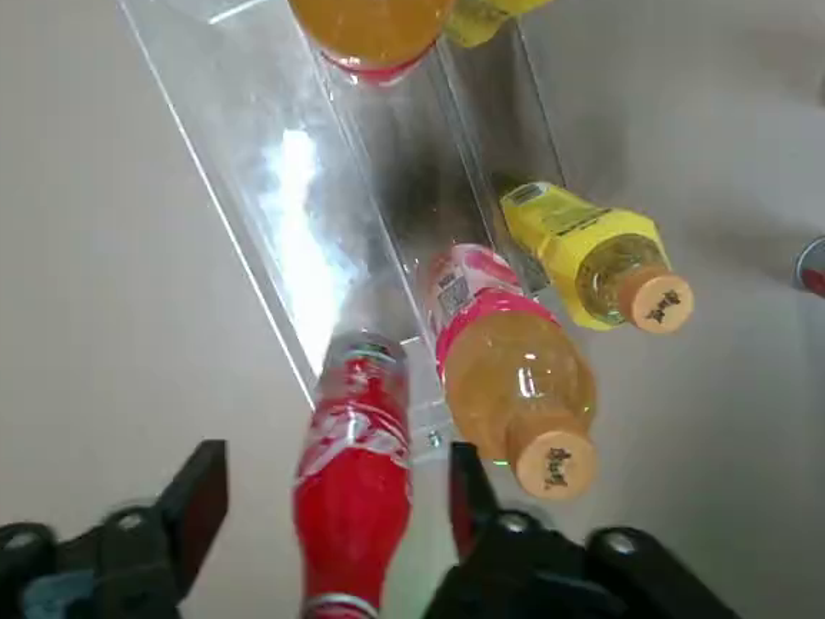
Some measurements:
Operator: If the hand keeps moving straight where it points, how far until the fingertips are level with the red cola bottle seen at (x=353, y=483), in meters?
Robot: 0.046
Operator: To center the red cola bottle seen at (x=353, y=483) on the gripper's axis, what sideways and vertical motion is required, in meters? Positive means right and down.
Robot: [0.002, 0.029]
